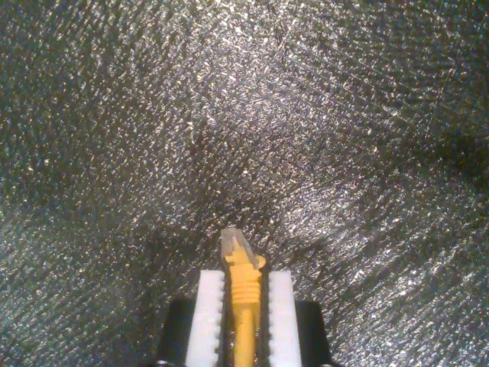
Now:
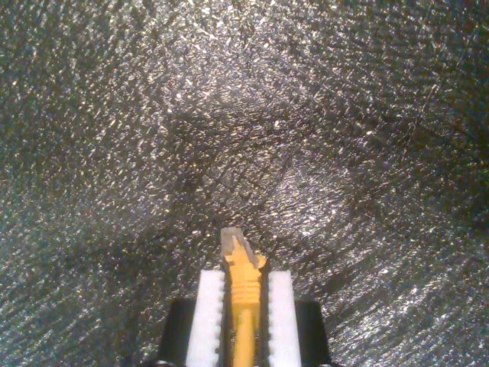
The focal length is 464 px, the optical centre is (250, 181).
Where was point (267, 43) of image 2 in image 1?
[299, 40]
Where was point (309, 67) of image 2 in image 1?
[338, 59]
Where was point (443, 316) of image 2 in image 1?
[469, 273]
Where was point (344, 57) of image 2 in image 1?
[368, 49]
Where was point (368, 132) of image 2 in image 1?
[393, 114]
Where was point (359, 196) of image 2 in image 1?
[388, 171]
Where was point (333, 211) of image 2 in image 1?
[365, 185]
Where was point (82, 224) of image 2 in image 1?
[147, 205]
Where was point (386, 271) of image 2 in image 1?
[415, 235]
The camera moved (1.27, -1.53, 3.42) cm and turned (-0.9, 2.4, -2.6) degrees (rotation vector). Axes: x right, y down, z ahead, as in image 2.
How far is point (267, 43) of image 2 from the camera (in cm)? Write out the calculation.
Match in image 1: (299, 40)
Lens distortion: small
Corrected for the turn = (299, 40) rotated by (0.9, -2.4, 2.6) degrees = (286, 34)
Shift in x = 286 - 267 = 19 px
Pixels from centre = 286 - 250 = 36 px
Depth = (focal length * move right - pixels from centre * move ahead) / shift = (464 * 1.27 - 36 * 3.42) / 19 = (589.28 - 123.12) / 19 = 466.16 / 19 = 24.5 cm
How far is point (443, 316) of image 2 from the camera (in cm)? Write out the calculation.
Match in image 1: (469, 273)
Lens distortion: small
Corrected for the turn = (469, 273) rotated by (0.9, -2.4, 2.6) degrees = (441, 273)
Shift in y = 273 - 316 = -43 px
Pixels from centre = 273 - 181 = 92 px
Depth = (focal length * move down - pixels from centre * move ahead) / shift = (464 * (-1.53) - 92 * 3.42) / (-43) = (-709.92 - 314.64) / (-43) = -1024.56 / (-43) = 23.8 cm
